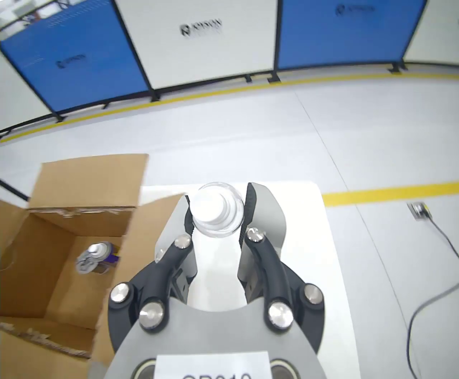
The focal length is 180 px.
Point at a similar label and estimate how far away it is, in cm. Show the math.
Location: (213, 366)
Endpoints: (155, 365), (269, 365)
Size in the image = 269 - 155 = 114 px
Actual size: about 3.5 cm
Depth = focal length * actual size / size in the image = 180 * 3.5 / 114 = 5.5 cm
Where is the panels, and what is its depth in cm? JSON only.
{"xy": [200, 39], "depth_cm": 170.9}
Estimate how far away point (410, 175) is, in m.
1.11
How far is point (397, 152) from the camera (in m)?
1.23
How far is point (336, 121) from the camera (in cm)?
151.9
